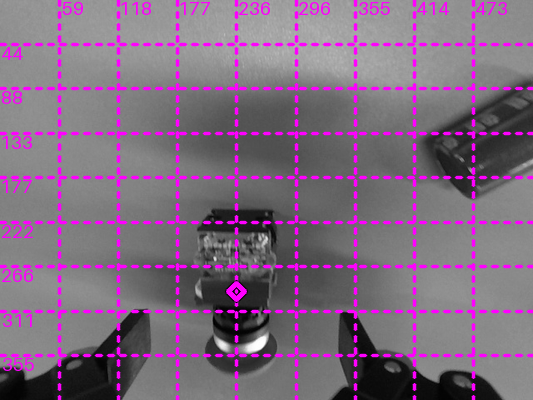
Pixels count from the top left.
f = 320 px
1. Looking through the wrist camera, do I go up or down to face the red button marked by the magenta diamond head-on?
Nudge it up.
